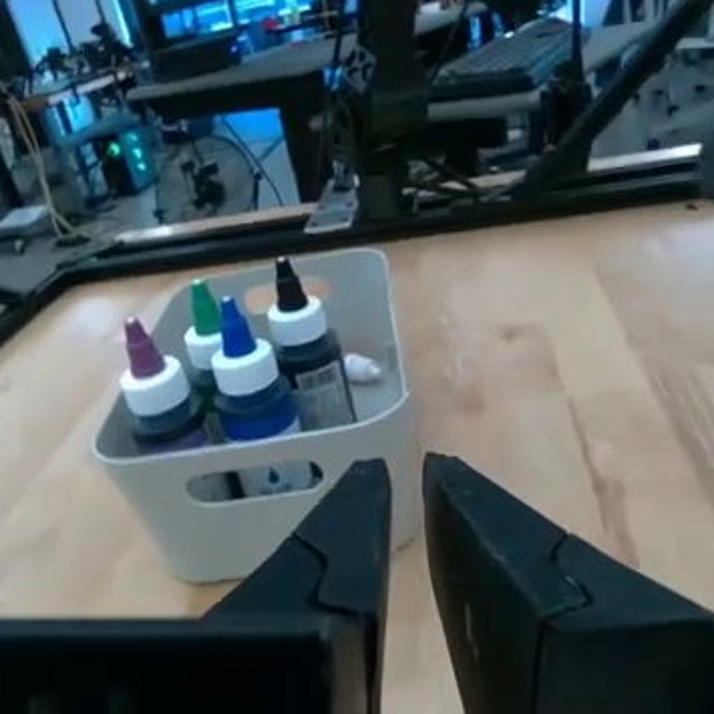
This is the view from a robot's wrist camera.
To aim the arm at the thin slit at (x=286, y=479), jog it 3.4 centimetres to the left and 9.8 centimetres down.
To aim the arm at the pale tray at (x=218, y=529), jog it 6.3 centimetres to the left and 11.2 centimetres down.
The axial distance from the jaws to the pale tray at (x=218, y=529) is 14.6 centimetres.
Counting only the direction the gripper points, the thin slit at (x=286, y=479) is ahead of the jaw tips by 16.5 centimetres.
